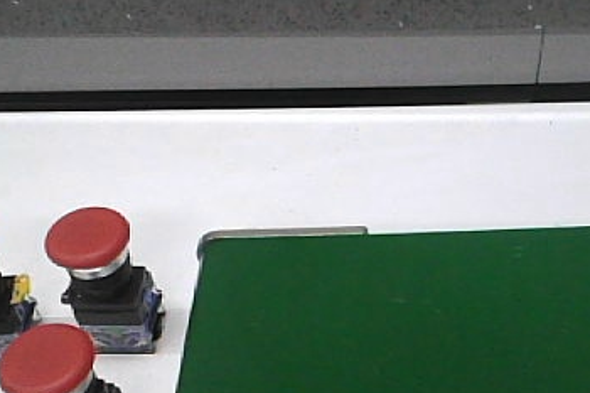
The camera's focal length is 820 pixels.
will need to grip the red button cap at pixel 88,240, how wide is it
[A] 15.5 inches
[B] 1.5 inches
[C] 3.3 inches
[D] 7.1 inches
[B]
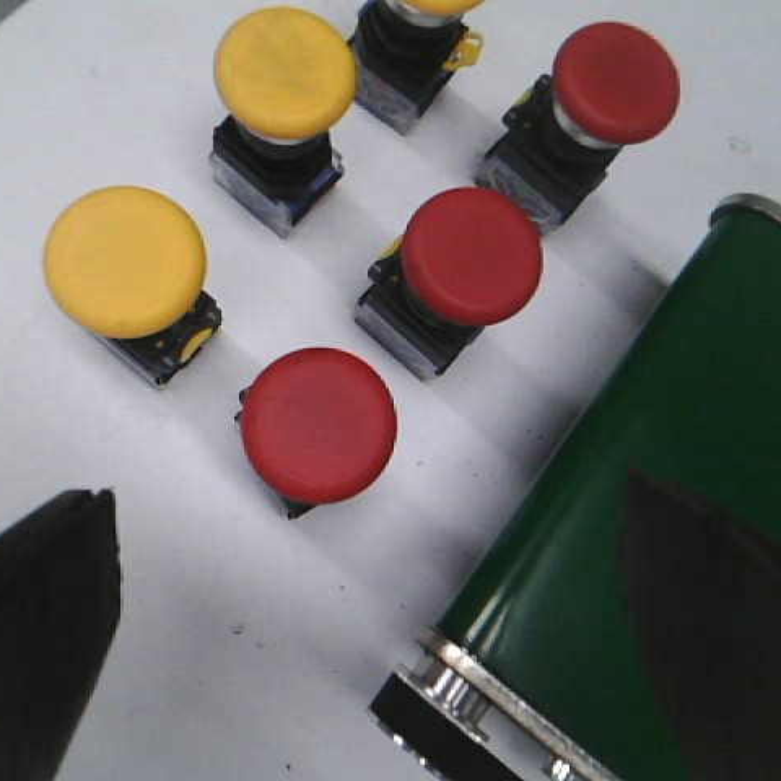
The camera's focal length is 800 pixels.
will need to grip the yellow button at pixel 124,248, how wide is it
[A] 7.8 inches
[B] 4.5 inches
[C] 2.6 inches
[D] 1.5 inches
[D]
